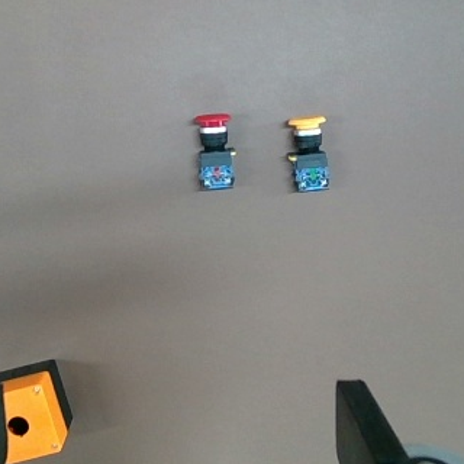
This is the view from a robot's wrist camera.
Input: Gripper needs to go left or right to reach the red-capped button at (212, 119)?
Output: Right, as far as I can tell.
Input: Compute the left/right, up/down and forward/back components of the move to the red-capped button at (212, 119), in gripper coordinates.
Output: Move the gripper 0.8 inches right, 3.2 inches up and 16.7 inches forward.
